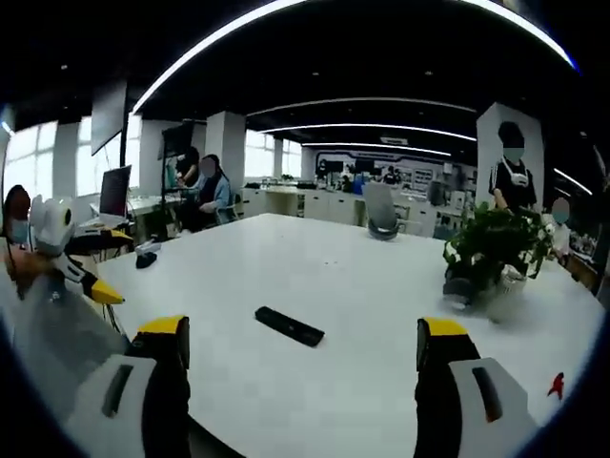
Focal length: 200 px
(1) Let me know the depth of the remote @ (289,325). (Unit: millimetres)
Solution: About 362 mm
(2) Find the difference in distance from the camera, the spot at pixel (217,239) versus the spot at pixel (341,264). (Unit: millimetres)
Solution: About 199 mm
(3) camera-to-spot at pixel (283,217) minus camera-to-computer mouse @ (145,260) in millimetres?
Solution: About 797 mm
